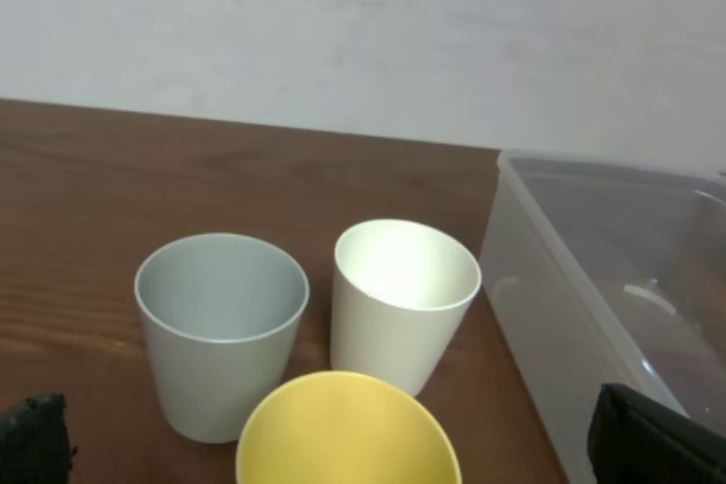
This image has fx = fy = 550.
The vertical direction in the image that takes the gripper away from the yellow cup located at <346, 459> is up.
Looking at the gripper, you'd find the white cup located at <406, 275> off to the right in this shot.
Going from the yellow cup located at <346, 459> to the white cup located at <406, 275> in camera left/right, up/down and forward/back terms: 40mm right, 67mm up and 96mm forward.
